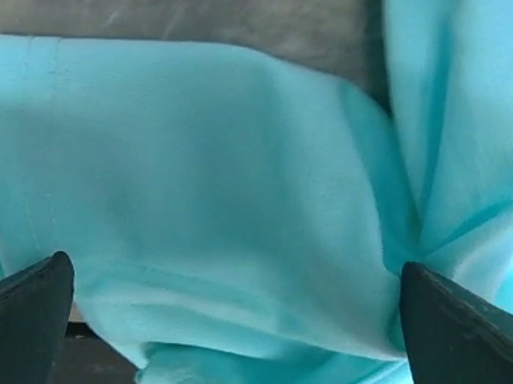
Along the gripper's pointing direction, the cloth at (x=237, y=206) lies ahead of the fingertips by 2.3 centimeters.
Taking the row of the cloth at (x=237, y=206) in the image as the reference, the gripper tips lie below it.
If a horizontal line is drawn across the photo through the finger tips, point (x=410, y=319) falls below it.
